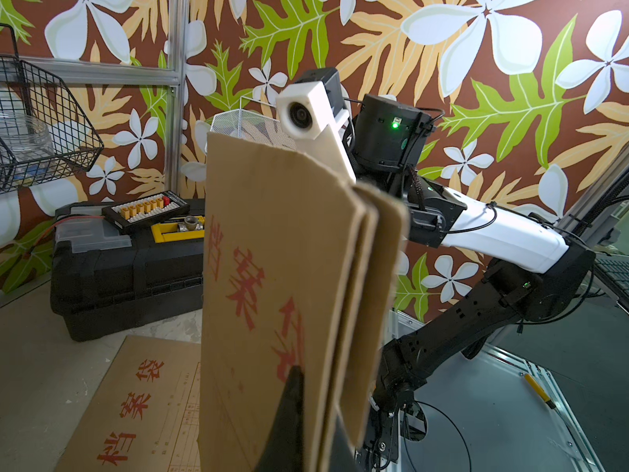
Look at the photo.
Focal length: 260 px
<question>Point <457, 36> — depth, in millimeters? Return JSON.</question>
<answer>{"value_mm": 518}</answer>
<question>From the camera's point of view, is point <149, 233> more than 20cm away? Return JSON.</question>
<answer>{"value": true}</answer>
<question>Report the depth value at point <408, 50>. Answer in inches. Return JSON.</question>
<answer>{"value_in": 21.6}</answer>
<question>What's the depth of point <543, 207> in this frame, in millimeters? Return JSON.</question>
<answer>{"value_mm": 609}</answer>
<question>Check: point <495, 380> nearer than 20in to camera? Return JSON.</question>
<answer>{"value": false}</answer>
